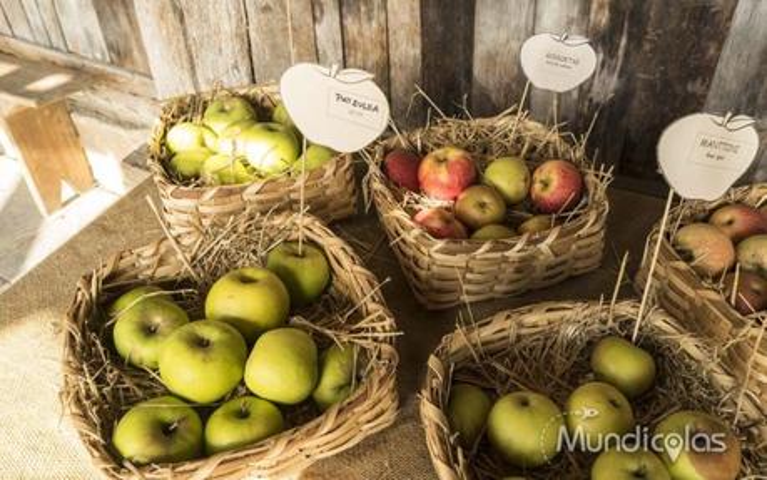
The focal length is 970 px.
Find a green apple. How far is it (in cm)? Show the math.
Position in the image: (159, 432)
Endpoints: (112, 437), (201, 427)
Span in pixels = sqrt((201 - 112)^2 + (437 - 427)^2) = 90 px
True span: about 8.1 cm
Distance = focal length * true span / span in pixels = 970 * 8.1 / 90 = 87.3 cm
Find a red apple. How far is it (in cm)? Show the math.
Position in the image: (446, 173)
Endpoints: (421, 184), (473, 161)
Span in pixels = sqrt((473 - 421)^2 + (184 - 161)^2) = 57 px
True span: about 6.7 cm
Distance = focal length * true span / span in pixels = 970 * 6.7 / 57 = 114.0 cm
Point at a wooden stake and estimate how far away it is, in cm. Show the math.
Position in the image: (652, 265)
Endpoints: (634, 342), (672, 189)
Span in pixels = sqrt((672 - 634)^2 + (342 - 189)^2) = 158 px
True span: about 14.9 cm
Distance = focal length * true span / span in pixels = 970 * 14.9 / 158 = 91.5 cm
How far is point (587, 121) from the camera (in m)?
1.363
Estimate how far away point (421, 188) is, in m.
1.150
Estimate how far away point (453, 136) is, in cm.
123.3
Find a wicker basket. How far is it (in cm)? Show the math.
Position in the image: (498, 256)
Endpoints: (380, 218), (604, 219)
Span in pixels = sqrt((604 - 380)^2 + (219 - 218)^2) = 224 px
True span: about 24.5 cm
Distance = focal length * true span / span in pixels = 970 * 24.5 / 224 = 106.1 cm
